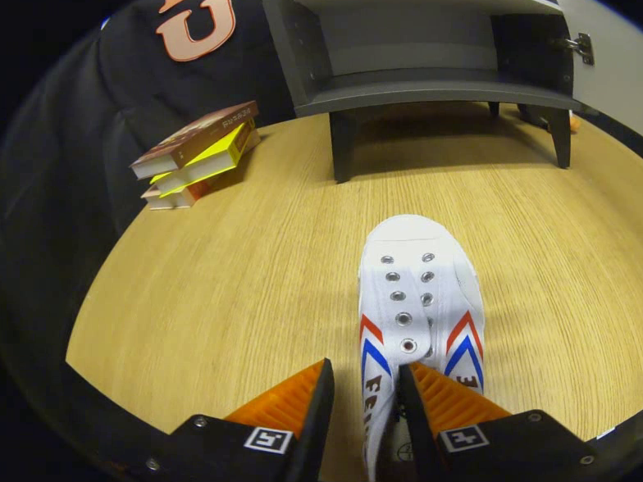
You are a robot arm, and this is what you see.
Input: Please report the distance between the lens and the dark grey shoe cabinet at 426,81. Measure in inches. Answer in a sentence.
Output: The dark grey shoe cabinet at 426,81 sits about 10.0 inches away.
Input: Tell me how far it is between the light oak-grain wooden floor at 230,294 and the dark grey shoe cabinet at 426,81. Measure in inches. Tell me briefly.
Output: Roughly 13.7 inches.
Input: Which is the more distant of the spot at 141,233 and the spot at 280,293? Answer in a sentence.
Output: The spot at 141,233 is the farther one.
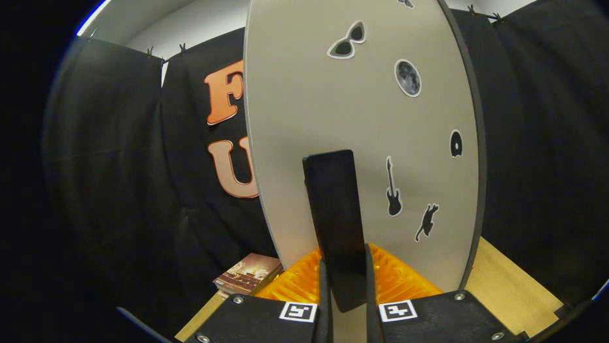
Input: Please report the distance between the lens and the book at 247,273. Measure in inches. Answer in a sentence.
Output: The book at 247,273 sits about 24.2 inches away.
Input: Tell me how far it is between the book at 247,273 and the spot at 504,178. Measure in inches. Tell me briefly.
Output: Roughly 43.4 inches.
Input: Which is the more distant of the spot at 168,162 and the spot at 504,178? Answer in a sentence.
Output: The spot at 168,162 is the farther one.
